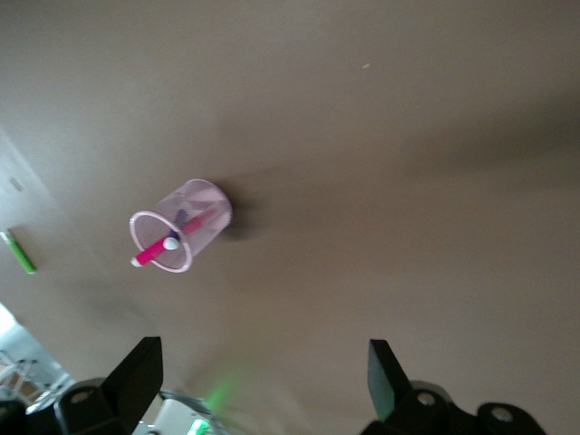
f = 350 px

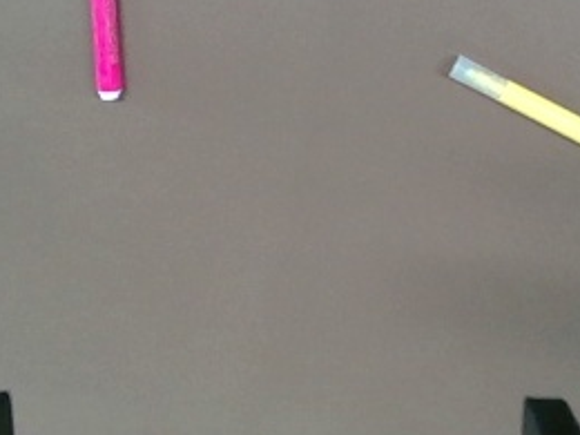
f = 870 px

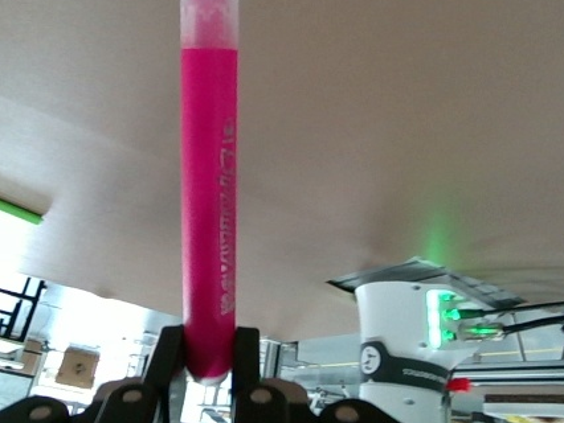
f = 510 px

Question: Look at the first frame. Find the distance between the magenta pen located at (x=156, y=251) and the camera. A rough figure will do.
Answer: 43 centimeters

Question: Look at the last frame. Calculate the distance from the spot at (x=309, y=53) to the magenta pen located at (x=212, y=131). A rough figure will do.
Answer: 26 centimeters

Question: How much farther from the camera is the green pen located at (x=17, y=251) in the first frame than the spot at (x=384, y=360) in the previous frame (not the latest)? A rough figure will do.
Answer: 24 centimeters

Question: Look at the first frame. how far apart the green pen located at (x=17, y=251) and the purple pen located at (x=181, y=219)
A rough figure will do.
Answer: 70 centimeters

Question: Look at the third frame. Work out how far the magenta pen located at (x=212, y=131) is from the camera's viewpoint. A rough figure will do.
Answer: 12 centimeters

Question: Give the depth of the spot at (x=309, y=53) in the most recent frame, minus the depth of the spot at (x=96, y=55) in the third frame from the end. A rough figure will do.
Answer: -8 centimeters

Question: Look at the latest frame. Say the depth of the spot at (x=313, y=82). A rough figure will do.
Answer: 39 centimeters

